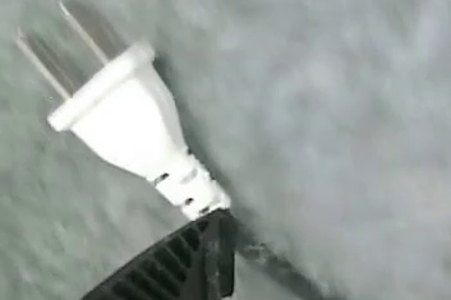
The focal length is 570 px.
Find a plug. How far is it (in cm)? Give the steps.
Location: (122, 111)
Opposite edges: (79, 138), (169, 92)
Apparent size = sqrt((169 - 79)^2 + (138 - 92)^2) = 101 px
True size: about 2.1 cm
Depth = focal length * true size / apparent size = 570 * 2.1 / 101 = 11.9 cm
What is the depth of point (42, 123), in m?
0.133
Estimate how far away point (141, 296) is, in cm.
9.7
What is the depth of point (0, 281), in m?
0.154
